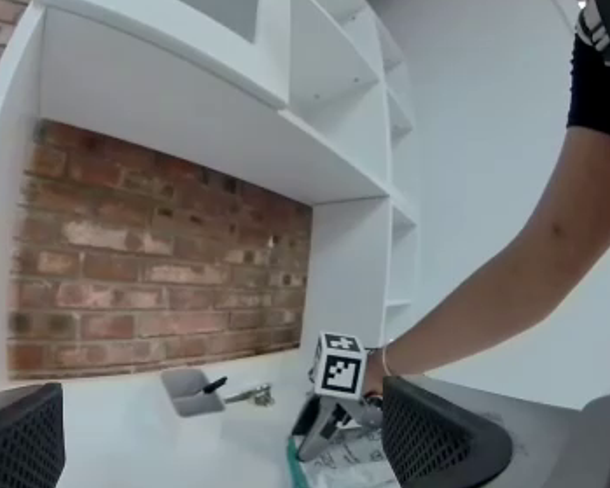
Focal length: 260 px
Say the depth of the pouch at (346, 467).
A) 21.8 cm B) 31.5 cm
B)
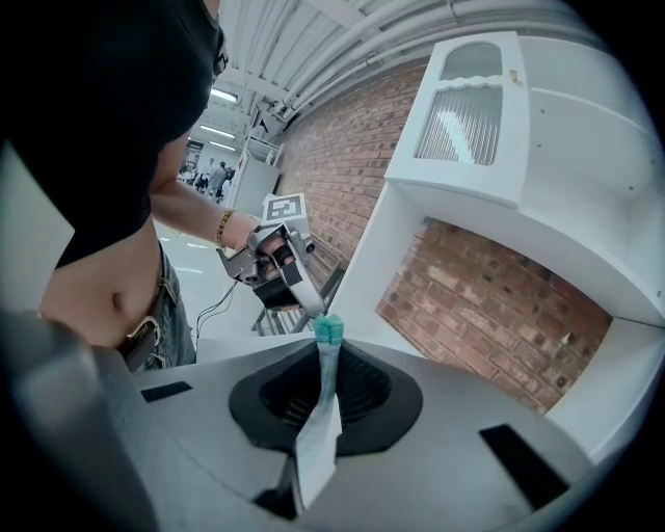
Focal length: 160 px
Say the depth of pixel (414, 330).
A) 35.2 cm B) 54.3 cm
B)
